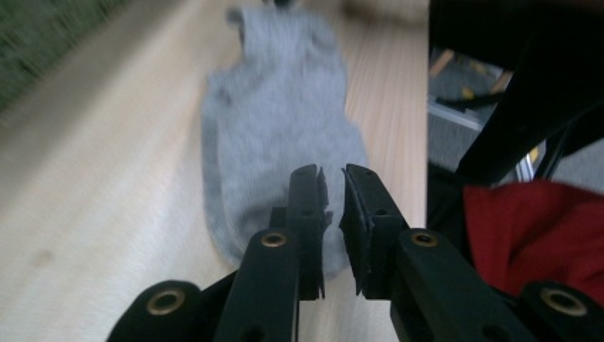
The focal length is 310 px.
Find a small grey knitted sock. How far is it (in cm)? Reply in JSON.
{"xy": [278, 128], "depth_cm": 13.6}
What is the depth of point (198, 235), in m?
0.128
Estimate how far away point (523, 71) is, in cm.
31.9
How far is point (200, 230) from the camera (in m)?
0.129
